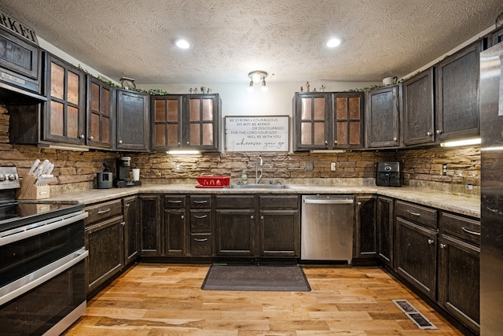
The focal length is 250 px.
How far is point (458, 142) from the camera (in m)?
2.35
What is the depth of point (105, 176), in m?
3.13
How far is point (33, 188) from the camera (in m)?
2.21
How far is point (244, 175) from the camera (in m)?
3.70
